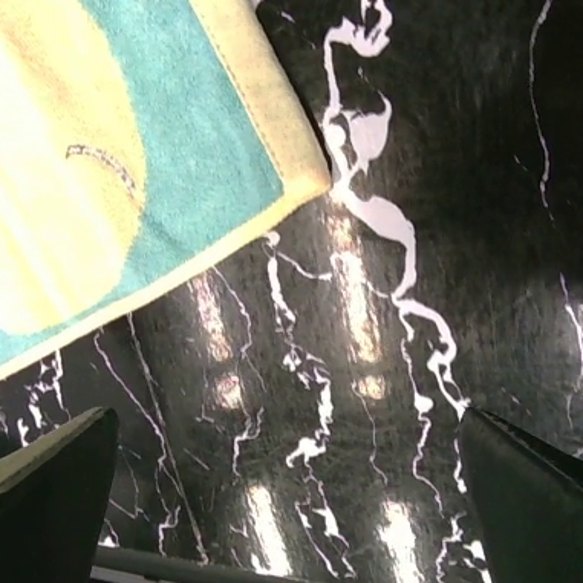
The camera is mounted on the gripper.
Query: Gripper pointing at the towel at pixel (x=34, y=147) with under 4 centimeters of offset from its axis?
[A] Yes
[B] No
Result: B
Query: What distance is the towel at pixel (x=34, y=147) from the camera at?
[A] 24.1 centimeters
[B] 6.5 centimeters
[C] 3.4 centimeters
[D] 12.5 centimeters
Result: A
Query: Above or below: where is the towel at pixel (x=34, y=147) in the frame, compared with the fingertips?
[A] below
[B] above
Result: B
